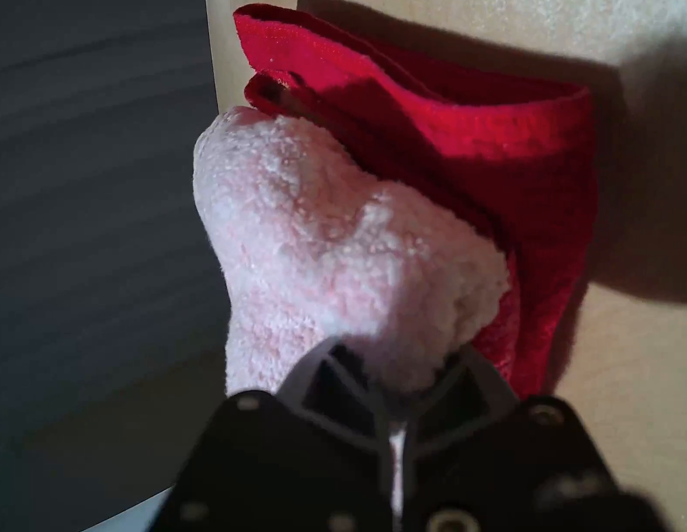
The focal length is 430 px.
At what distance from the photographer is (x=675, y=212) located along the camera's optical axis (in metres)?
0.084

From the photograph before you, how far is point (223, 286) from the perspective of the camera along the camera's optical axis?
1.744 metres

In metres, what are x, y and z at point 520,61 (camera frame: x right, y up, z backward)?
(0.047, 0.054, -0.101)

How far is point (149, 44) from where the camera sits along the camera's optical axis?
83.2 cm

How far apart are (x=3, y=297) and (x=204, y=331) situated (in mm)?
882

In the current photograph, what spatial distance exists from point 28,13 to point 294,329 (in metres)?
0.907

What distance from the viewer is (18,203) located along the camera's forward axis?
97.3cm

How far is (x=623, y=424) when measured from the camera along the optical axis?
0.422ft

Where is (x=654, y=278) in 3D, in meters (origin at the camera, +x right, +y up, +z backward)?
(0.079, -0.005, -0.096)

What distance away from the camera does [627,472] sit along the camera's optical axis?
136 millimetres

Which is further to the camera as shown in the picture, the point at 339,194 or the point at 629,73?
the point at 339,194

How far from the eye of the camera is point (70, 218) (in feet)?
3.600

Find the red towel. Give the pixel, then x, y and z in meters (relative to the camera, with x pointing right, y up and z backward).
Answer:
(479, 150), at (0.032, 0.027, -0.096)

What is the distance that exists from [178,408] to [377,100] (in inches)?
85.84

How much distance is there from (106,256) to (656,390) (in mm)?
1415

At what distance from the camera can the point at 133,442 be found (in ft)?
6.399

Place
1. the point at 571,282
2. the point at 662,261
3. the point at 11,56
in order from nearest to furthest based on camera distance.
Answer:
the point at 662,261
the point at 571,282
the point at 11,56

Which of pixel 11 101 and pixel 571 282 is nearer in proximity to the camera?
pixel 571 282
